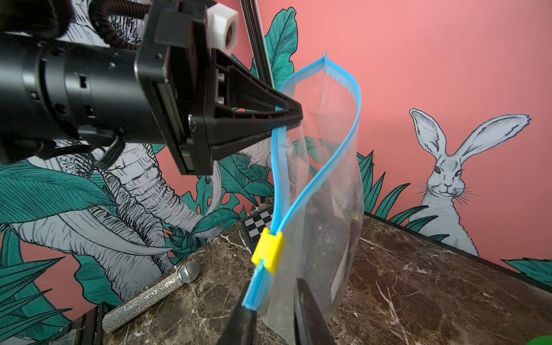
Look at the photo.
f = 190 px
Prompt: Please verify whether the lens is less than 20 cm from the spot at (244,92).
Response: yes

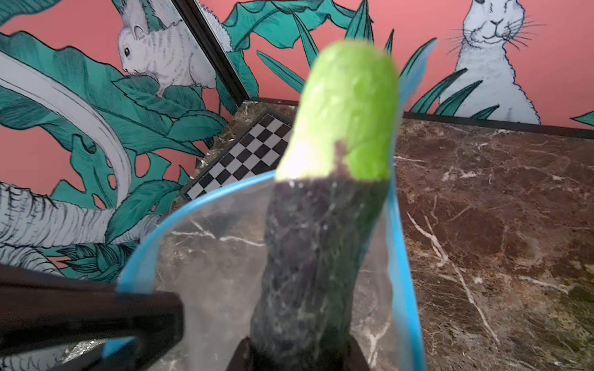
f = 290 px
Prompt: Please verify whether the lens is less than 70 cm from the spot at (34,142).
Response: yes

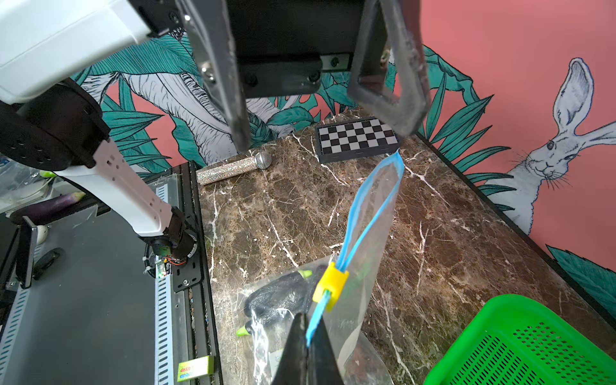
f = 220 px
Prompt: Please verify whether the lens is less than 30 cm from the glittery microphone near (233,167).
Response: no

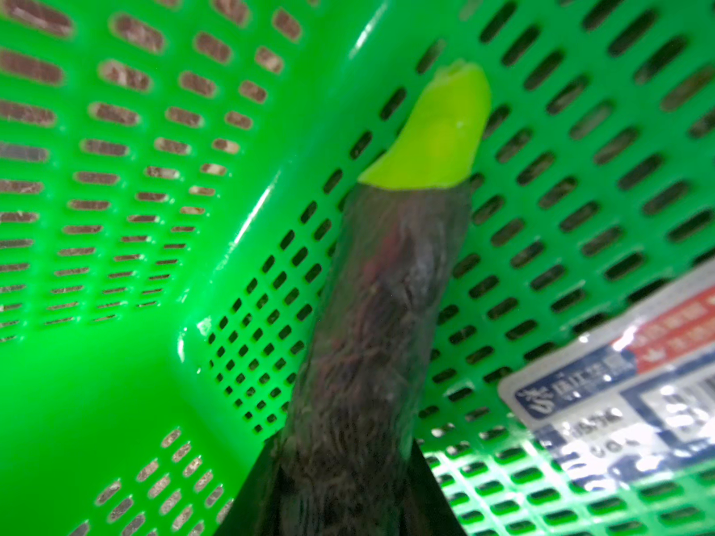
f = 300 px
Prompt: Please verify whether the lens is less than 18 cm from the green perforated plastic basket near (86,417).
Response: yes

